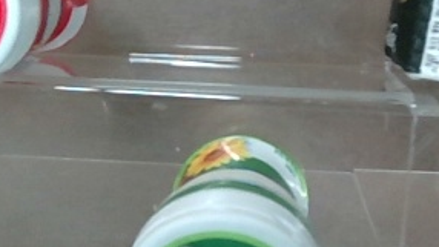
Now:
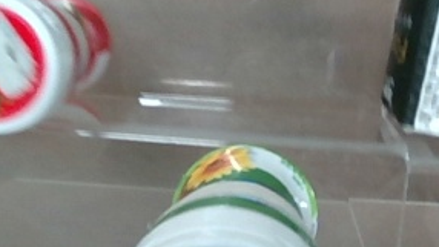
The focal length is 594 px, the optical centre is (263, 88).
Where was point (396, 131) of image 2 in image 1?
[401, 81]
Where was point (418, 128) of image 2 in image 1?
[425, 73]
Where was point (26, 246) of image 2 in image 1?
out of view
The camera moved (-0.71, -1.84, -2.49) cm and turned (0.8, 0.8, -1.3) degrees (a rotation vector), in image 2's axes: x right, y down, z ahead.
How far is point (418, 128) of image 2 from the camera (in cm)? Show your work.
Match in image 1: (425, 73)
Lens distortion: small
Corrected for the turn = (425, 73) rotated by (-0.8, -0.8, 1.3) degrees = (416, 85)
Parallax in y = 85 - 128 = -43 px
Pixels from centre = 85 - 88 = -3 px
Depth = (focal length * move down - pixels from centre * move ahead) / parallax = (594 * (-1.84) - (-3) * (-2.49)) / (-43) = (-1092.96 - 7.47) / (-43) = -1100.43 / (-43) = 25.6 cm
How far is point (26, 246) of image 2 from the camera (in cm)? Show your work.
Match in image 1: out of view, so can't triangulate
Depth by eye ~ 26.0 cm
